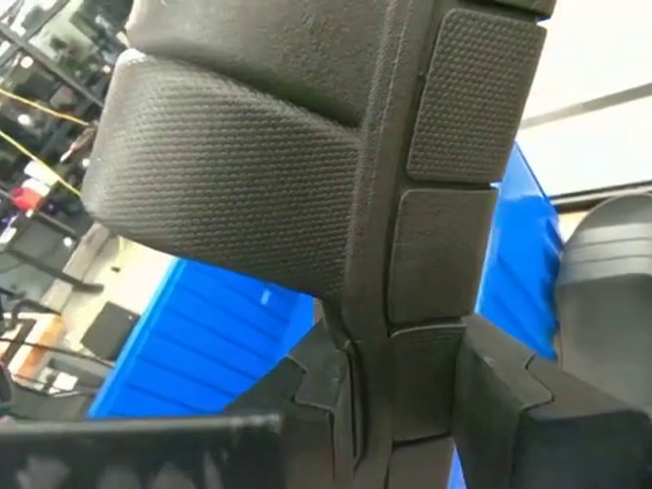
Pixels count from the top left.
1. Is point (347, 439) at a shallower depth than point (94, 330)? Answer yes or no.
Yes
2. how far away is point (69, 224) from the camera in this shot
444.1cm
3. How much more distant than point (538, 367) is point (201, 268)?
53.7cm
